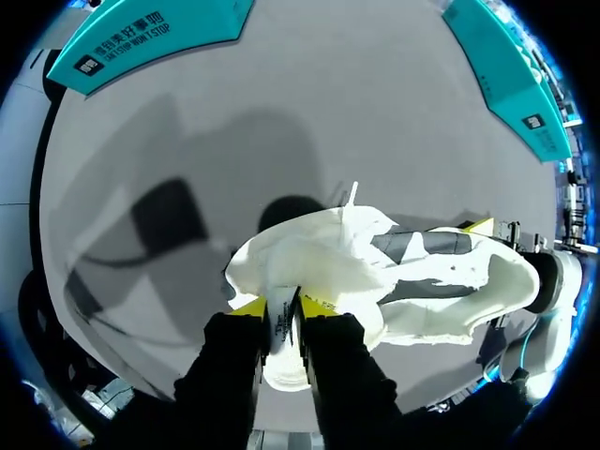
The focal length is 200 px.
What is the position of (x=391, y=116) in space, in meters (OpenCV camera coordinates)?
(0.107, -0.117, 0.173)

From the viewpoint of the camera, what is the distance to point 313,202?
18.0 centimetres

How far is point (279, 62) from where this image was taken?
0.554 ft

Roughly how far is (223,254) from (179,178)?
9.2 cm

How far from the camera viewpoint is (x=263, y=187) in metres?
0.180

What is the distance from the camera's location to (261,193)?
0.180m

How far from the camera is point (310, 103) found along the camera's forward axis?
17.3 cm

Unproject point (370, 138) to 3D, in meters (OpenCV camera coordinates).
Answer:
(0.078, -0.087, 0.176)

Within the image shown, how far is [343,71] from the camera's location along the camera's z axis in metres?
0.170

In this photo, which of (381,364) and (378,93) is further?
(381,364)

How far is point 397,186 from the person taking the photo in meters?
0.179

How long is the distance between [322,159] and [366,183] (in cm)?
4.7

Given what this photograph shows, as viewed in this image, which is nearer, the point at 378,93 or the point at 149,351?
the point at 378,93

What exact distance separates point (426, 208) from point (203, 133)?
249mm

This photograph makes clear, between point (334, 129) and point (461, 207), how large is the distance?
0.603 feet

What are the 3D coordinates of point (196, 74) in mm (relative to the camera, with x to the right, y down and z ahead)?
(-118, -183, 169)

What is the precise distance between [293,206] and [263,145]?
0.065 meters

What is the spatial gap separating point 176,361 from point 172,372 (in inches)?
1.56

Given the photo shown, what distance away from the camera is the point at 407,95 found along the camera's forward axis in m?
0.170

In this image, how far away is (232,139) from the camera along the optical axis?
177 mm
